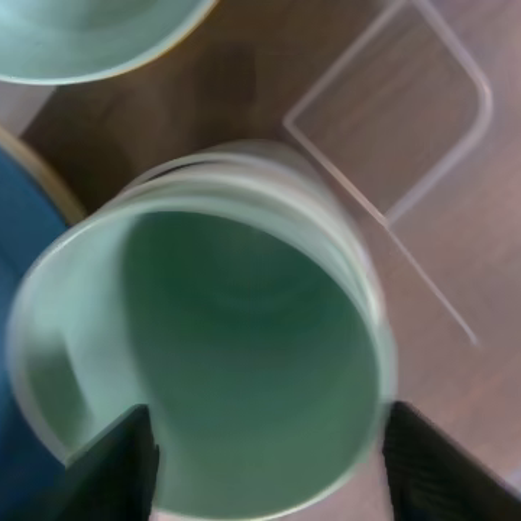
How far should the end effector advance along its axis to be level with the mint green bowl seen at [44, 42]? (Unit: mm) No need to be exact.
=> Estimated 101 mm.
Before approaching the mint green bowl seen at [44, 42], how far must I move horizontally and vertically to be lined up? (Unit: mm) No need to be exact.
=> Roughly 77 mm to the left and 70 mm up.
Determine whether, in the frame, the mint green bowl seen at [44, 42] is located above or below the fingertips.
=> The mint green bowl seen at [44, 42] appears above the fingertips in the frame.
